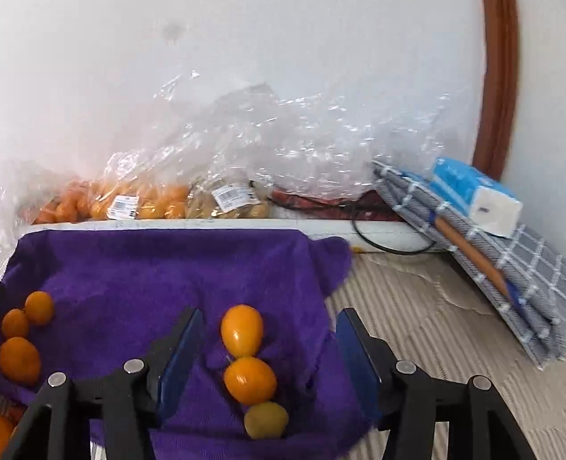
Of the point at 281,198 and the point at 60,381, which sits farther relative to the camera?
the point at 281,198

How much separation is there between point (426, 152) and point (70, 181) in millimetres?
605

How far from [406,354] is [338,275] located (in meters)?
0.101

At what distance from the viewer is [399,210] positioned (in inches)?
11.81

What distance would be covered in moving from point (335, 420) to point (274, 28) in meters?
0.455

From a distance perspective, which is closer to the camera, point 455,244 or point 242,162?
point 455,244

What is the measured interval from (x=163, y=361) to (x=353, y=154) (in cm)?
33.5

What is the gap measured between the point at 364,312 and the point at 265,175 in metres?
0.196

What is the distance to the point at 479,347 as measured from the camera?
0.634 feet

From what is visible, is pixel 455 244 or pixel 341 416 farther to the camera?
pixel 455 244

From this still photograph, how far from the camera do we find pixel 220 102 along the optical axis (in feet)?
1.215

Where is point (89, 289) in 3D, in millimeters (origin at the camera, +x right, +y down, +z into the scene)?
(-201, 60, 230)

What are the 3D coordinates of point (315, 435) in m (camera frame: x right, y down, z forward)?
(0.019, 0.108, 0.115)

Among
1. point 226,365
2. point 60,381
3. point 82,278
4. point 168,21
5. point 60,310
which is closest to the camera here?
point 60,381

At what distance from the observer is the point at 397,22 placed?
32.8 centimetres

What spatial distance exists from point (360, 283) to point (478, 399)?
0.217m

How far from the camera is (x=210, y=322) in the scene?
0.696 feet

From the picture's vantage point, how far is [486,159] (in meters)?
0.431

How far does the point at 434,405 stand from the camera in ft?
0.181

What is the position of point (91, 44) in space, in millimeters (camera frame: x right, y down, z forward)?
(-302, -307, 286)

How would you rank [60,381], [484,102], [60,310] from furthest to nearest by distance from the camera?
[484,102] → [60,310] → [60,381]

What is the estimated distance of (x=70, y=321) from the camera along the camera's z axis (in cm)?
19.2

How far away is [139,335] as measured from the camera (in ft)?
0.640
